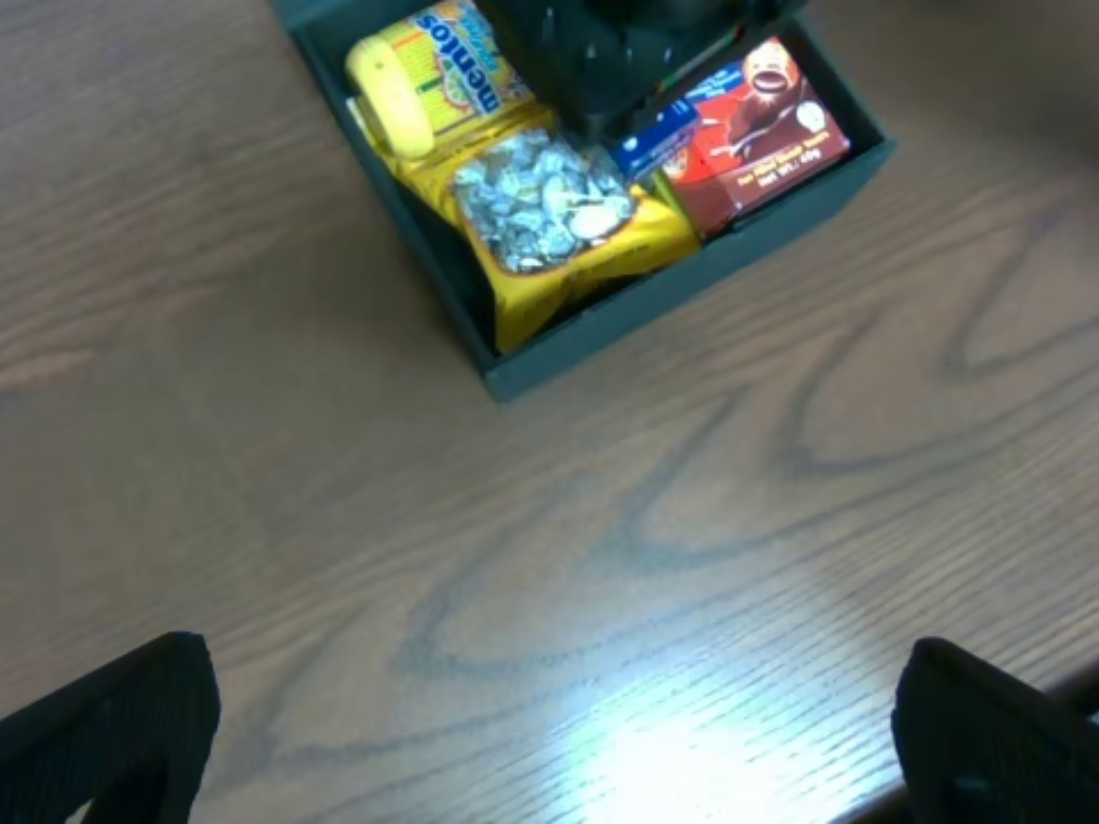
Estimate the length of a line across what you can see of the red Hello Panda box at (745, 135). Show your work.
True span ≈ 7.0 cm
Opposite edges: (670, 182), (814, 92)
Span in the image = √((814 − 670)² + (182 − 92)²) = 170 px
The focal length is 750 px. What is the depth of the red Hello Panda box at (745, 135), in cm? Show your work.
Depth = focal length × true span ÷ span in the image = 750 × 7.0 ÷ 170 = 30.9 cm
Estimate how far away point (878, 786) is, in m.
0.346
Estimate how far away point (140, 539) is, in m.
0.367
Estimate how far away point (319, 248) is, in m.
0.390
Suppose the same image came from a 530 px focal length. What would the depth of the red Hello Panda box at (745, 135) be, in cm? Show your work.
Depth = focal length × true span ÷ span in the image = 530 × 7.0 ÷ 170 = 21.8 cm
